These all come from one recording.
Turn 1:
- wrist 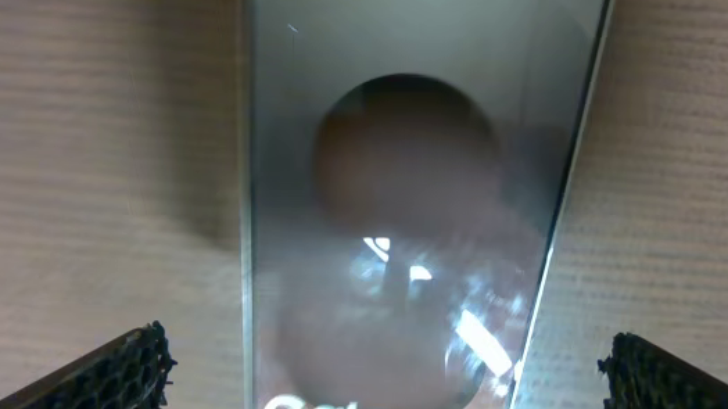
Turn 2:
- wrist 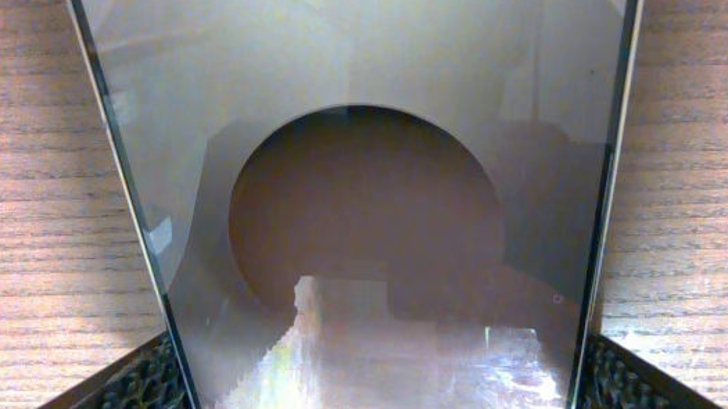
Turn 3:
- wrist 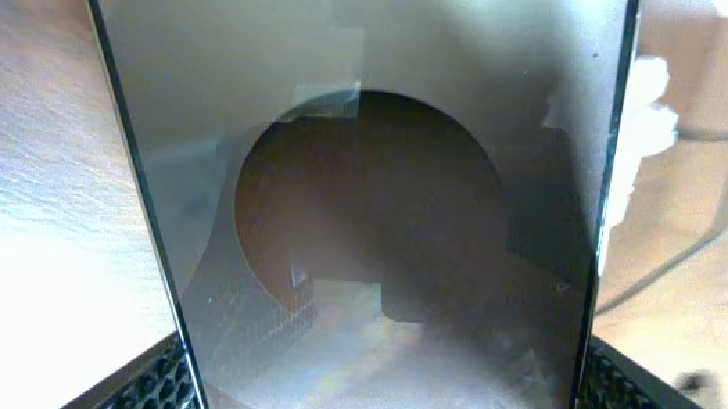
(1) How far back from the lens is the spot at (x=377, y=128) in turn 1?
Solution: 10.2 cm
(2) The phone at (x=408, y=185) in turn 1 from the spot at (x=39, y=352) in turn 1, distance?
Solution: 12.6 cm
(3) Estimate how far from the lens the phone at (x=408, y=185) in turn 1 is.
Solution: 10.6 cm
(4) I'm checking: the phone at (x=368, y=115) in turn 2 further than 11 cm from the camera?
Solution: no
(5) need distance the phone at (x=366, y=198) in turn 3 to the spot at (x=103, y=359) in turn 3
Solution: 18.0 cm
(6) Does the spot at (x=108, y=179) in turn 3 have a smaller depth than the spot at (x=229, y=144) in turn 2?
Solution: no
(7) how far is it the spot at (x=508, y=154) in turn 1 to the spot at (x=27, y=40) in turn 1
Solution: 11.7 cm
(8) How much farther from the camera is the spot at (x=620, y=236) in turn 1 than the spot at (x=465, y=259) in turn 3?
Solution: 4.0 cm
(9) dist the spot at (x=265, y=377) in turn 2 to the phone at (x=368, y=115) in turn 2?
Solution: 5.5 cm
